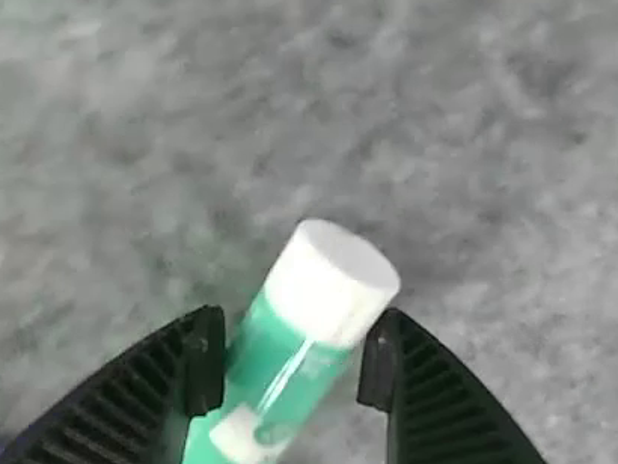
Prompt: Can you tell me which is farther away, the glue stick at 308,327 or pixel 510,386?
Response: Pixel 510,386.

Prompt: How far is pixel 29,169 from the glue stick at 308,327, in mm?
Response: 57mm.

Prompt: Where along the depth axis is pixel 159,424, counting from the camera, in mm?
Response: 99mm.

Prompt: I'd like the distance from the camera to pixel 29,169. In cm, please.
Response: 11.7cm.

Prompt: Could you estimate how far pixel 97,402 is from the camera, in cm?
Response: 10.1cm.

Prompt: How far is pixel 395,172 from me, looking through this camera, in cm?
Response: 12.3cm.

